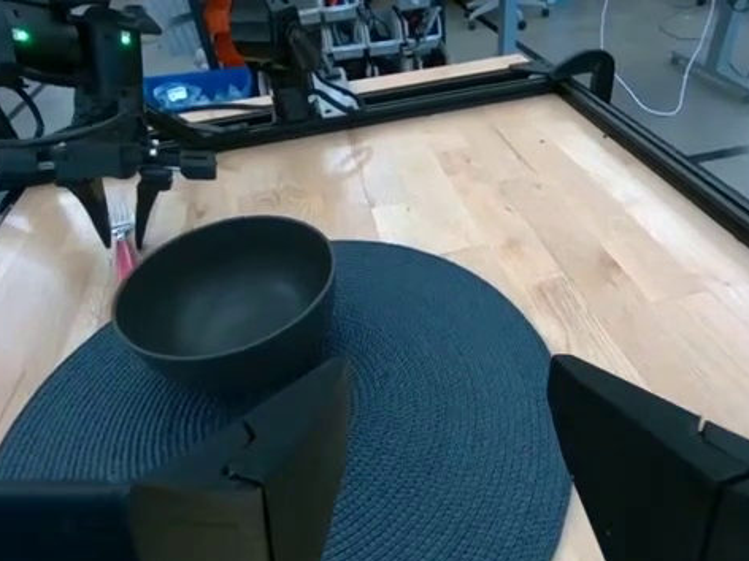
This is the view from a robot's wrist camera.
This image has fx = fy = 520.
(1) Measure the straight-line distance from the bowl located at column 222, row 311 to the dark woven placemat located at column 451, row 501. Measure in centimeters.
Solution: Roughly 22.6 centimeters
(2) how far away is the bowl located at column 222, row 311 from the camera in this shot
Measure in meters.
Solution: Roughly 0.400 meters
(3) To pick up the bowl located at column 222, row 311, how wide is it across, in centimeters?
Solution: Roughly 14.6 centimeters
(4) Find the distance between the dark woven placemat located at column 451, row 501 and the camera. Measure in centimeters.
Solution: Roughly 28.8 centimeters
